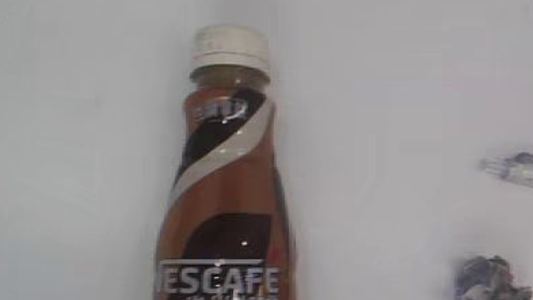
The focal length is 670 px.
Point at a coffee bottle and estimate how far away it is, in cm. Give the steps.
Position in the image: (227, 299)
Endpoints: (159, 234), (292, 234)
Size in the image = 292 - 159 = 133 px
Physical size ≈ 5.2 cm
Depth = focal length · physical size / size in the image = 670 · 5.2 / 133 = 26.2 cm
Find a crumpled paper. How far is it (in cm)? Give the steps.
Position in the image: (491, 296)
Endpoints: (453, 293), (530, 299)
Size in the image = √((530 - 453)² + (299 - 293)²) = 77 px
Physical size ≈ 3.6 cm
Depth = focal length · physical size / size in the image = 670 · 3.6 / 77 = 31.3 cm
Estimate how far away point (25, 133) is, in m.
0.291
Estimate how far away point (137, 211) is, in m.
0.299
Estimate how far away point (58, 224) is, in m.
0.292
